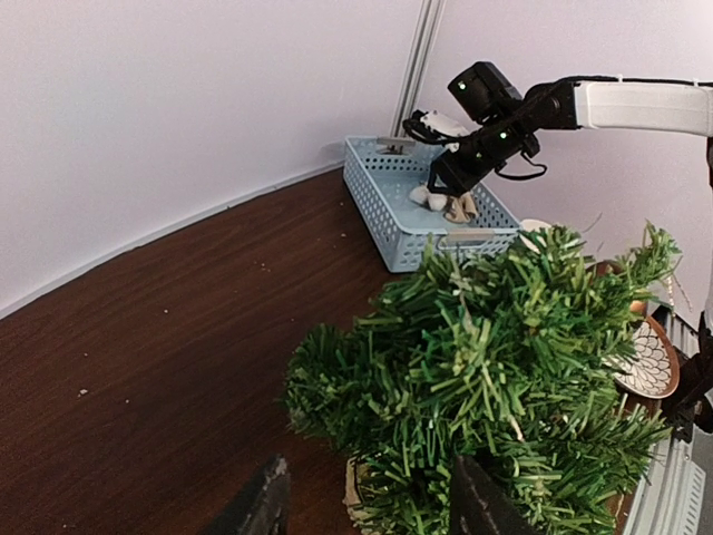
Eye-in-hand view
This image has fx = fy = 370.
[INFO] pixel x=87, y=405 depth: 29.4cm
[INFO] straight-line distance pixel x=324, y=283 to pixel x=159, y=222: 28.0cm
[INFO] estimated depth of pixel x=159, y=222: 51.0cm
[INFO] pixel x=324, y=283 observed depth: 48.5cm
